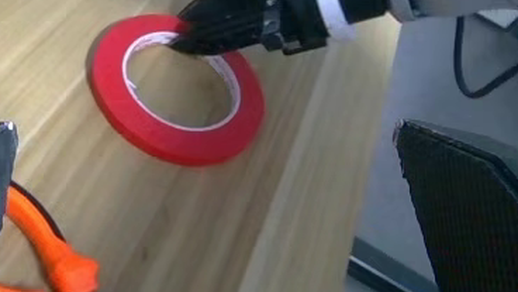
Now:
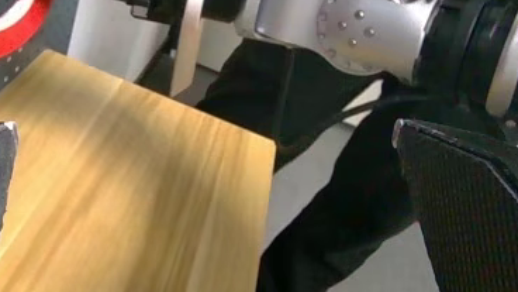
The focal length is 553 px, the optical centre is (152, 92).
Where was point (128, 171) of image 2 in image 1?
out of view
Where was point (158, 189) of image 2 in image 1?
out of view
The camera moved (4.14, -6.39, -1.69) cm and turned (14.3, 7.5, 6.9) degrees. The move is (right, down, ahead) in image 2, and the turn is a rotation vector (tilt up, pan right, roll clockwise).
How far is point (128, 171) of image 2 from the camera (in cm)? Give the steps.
Match in image 1: out of view, so can't triangulate
Depth by eye ≈ 49.5 cm
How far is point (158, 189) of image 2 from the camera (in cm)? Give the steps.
Match in image 1: out of view, so can't triangulate
Depth by eye ≈ 48.5 cm
